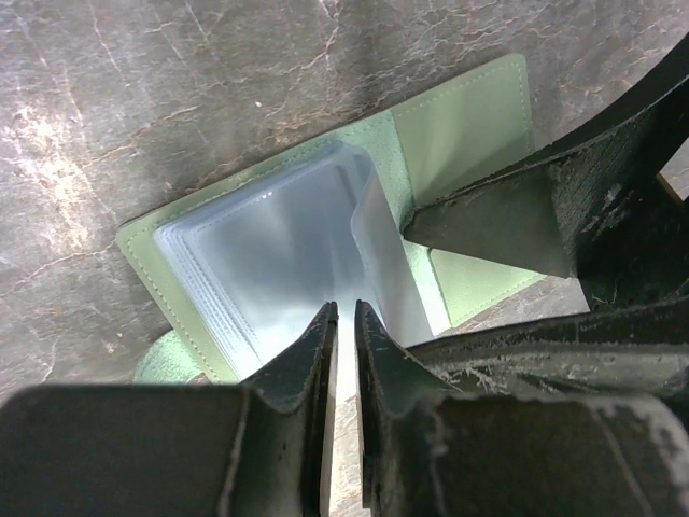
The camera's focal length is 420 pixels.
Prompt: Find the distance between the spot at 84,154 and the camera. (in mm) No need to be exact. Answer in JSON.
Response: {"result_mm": 123}

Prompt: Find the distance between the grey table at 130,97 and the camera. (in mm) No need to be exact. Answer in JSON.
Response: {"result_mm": 123}

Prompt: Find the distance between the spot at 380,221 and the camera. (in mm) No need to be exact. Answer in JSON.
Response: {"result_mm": 163}

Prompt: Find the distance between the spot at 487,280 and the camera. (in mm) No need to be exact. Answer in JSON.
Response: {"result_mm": 204}

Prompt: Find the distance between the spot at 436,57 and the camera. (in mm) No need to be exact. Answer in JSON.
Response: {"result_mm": 156}

